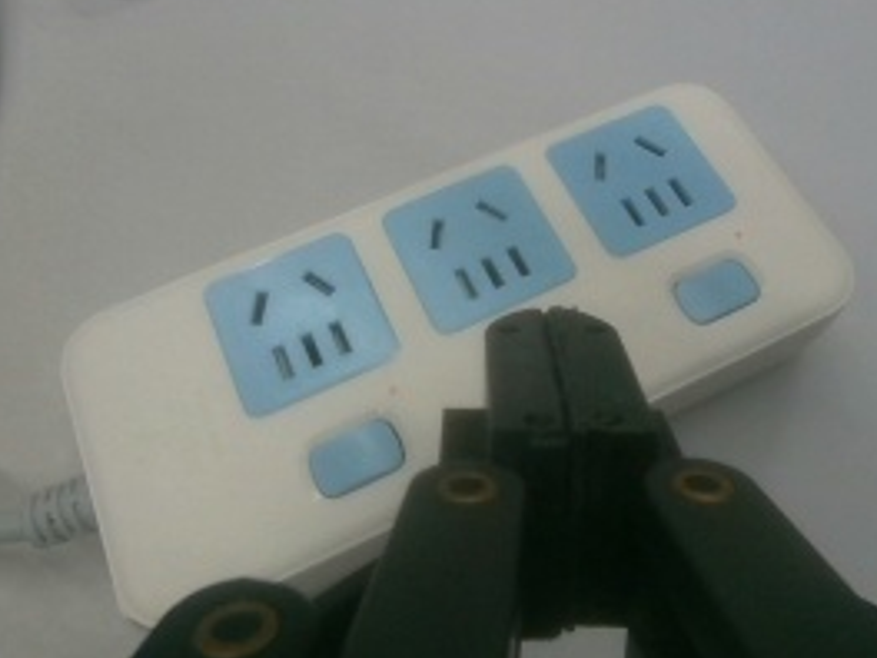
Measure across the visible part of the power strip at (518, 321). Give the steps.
Physical size ≈ 16.2 cm
Opposite edges: (97, 497), (802, 203)
Size in the image = sqrt((802 - 97)^2 + (497 - 203)^2) = 764 px
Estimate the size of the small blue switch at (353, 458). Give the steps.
Physical size ≈ 1.8 cm
Opposite edges: (313, 478), (396, 437)
Size in the image = sqrt((396 - 313)^2 + (478 - 437)^2) = 93 px
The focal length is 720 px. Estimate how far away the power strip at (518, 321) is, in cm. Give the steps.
Depth = focal length * physical size / size in the image = 720 * 16.2 / 764 = 15.3 cm
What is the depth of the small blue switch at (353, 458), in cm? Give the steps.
Depth = focal length * physical size / size in the image = 720 * 1.8 / 93 = 13.9 cm
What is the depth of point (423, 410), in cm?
14.6
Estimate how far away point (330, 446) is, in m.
0.14
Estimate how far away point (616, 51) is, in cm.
22.4
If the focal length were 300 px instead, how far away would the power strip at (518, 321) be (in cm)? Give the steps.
Depth = focal length * physical size / size in the image = 300 * 16.2 / 764 = 6.4 cm
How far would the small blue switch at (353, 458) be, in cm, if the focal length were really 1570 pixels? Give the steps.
Depth = focal length * physical size / size in the image = 1570 * 1.8 / 93 = 30.4 cm
